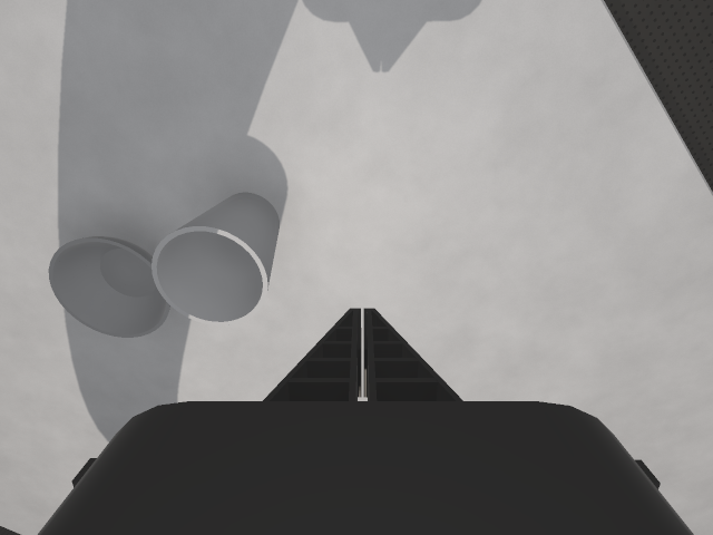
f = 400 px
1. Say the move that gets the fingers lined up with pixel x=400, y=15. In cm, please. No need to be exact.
right: 2 centimetres, up: 13 centimetres
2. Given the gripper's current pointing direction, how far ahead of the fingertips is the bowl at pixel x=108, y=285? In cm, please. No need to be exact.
~19 centimetres
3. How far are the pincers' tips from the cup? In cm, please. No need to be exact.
~19 centimetres
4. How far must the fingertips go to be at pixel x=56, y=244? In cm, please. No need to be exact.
~32 centimetres
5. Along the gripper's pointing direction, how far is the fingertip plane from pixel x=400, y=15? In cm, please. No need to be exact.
~17 centimetres
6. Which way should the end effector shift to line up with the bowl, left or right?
left
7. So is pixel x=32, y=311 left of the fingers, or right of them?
left
